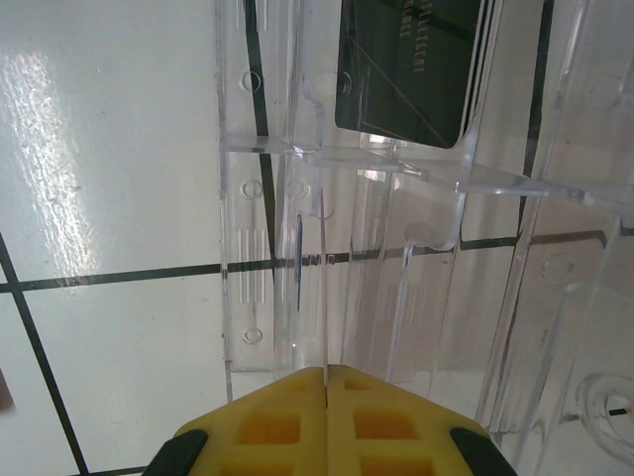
[request] What is the distance between the camera and the spot at (x=409, y=67)? Use cm. Number only.
[reply] 8.7
[request] Can you tell if the spot at (x=538, y=83) is closer to the camera than the dark credit card located at (x=410, y=69)?
[reply] no
[request] How far does the camera sit from the spot at (x=545, y=297)? Use cm. Number only.
[reply] 17.0
